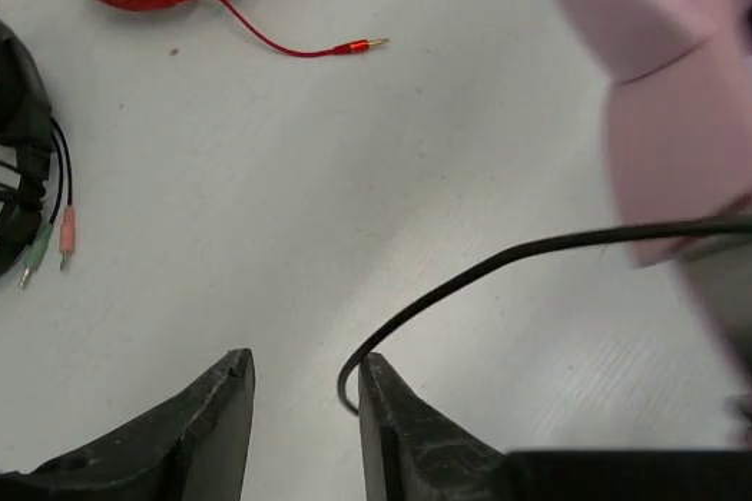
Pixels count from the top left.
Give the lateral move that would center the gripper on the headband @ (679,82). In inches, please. right: 2.6
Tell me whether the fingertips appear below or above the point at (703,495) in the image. above
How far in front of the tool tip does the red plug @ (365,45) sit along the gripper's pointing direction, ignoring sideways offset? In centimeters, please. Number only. 30.1
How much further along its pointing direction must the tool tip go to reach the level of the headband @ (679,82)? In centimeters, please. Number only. 0.6
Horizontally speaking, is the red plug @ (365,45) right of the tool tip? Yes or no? yes
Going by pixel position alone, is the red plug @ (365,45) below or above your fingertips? above
